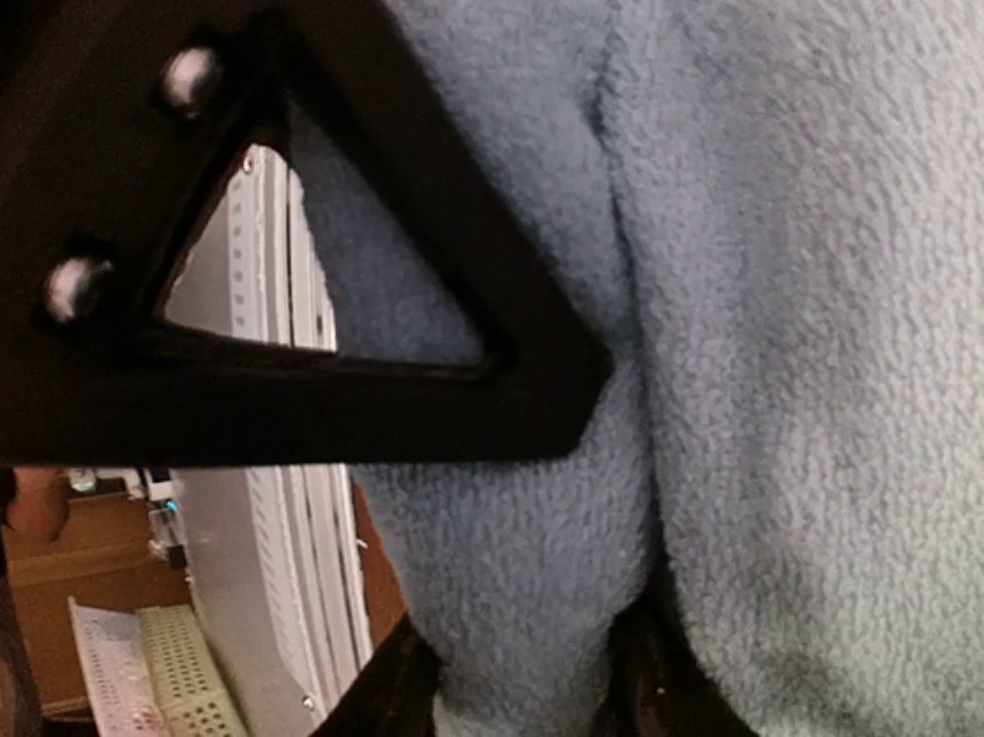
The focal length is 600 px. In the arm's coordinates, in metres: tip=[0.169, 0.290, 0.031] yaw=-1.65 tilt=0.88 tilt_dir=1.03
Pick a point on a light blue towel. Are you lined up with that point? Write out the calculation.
Light blue towel: at (772, 119)
Where the gripper would land if lowered straight down: (530, 630)
Gap right in the picture ≈ 0.038 m
Gap up in the picture ≈ 0.078 m
Picture right, in the arm's axes = (cos(yaw), sin(yaw)) = (cos(-1.65), sin(-1.65)) = (-0.079, -0.997)
Picture up, in the arm's axes = (-sin(yaw), cos(yaw)) = (0.997, -0.079)
Move = gap right · picture right + gap up · picture up = 0.038 · (-0.079, -0.997) + 0.078 · (0.997, -0.079) = (0.075, -0.044) m
New position = tip + move = (0.169, 0.290) + (0.075, -0.044) = (0.244, 0.246) m
Length of the move = √(0.075² + (-0.044)²) = 0.087 m
Lined up (within 0.02 m)? 0.087 ≥ 0.02, so no
